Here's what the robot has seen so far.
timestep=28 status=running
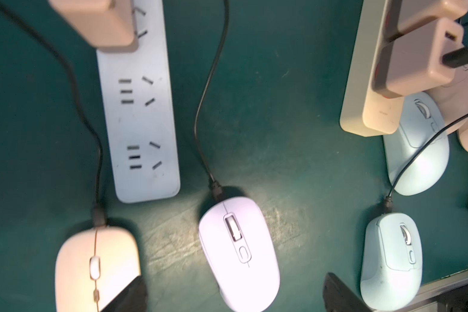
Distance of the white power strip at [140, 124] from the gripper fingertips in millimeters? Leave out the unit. 110
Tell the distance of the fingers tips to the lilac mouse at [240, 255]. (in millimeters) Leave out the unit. 73
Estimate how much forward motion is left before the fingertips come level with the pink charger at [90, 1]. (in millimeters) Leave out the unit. 49
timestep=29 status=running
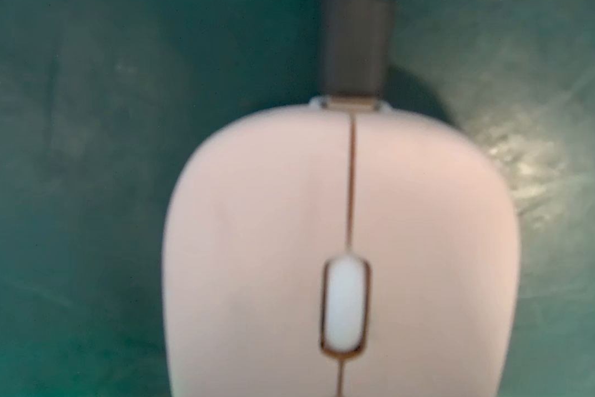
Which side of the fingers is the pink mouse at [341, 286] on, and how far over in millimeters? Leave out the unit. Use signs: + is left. -2
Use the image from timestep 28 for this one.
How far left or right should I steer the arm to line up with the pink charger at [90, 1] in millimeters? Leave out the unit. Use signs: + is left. 64
